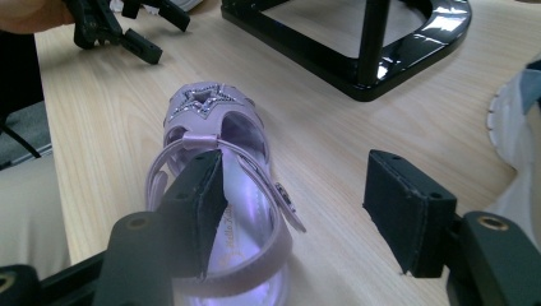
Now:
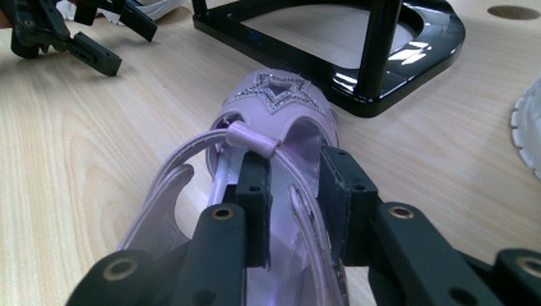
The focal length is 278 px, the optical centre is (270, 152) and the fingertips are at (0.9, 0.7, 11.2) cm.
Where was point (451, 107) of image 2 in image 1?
[440, 93]
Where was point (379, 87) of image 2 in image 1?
[374, 76]
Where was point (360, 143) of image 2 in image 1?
[355, 123]
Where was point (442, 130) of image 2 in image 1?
[427, 113]
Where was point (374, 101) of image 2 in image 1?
[371, 87]
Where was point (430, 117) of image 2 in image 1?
[420, 102]
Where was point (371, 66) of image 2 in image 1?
[367, 59]
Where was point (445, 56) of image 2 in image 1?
[443, 46]
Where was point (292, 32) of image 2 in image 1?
[309, 20]
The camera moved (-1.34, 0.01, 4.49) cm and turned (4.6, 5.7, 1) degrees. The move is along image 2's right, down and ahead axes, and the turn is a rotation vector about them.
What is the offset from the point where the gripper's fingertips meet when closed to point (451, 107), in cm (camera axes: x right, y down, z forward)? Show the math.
Same point in image 1: (440, 93)
Lens distortion: small
With the camera's turn undone = (440, 93) rotated by (-4.6, -5.7, -1) degrees = (401, 116)
Parallax in x = 401 - 451 = -50 px
Pixels from centre = 401 - 270 = 131 px
Depth = (focal length × move right - pixels from centre × move ahead) / parallax = (278 × (-1.34) - 131 × 4.49) / (-50) = (-372.52 - 588.19) / (-50) = -960.71 / (-50) = 19.2 cm
Right of the camera = (x - centre x) × depth / focal length = (451 - 270) × 19.2 / 278 = 12.5 cm
Down from the camera = (y - centre y) × depth / focal length = (107 - 152) × 19.2 / 278 = -3.1 cm
From the fingertips = (right, down, depth) - fingertips = (12.5, -3.1, 19.2) - (0.9, 0.7, 11.2) = (11.6, -3.8, 8.0) cm
Would closing now pinch that exact spot? no
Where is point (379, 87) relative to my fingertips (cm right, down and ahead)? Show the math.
Same point in image 1: (374, 76)
Lens distortion: small
With the camera's turn undone = (374, 76) rotated by (-4.6, -5.7, -1) degrees = (341, 100)
Parallax in x = 341 - 379 = -38 px
Pixels from centre = 341 - 270 = 71 px
Depth = (focal length × move right - pixels from centre × move ahead) / parallax = (278 × (-1.34) - 71 × 4.49) / (-38) = (-372.52 - 318.79) / (-38) = -691.31 / (-38) = 18.2 cm
Right of the camera = (x - centre x) × depth / focal length = (379 - 270) × 18.2 / 278 = 7.1 cm
Down from the camera = (y - centre y) × depth / focal length = (87 - 152) × 18.2 / 278 = -4.3 cm
From the fingertips = (right, down, depth) - fingertips = (7.1, -4.3, 18.2) - (0.9, 0.7, 11.2) = (6.2, -5.0, 7.0) cm
Would closing now pinch that exact spot? no
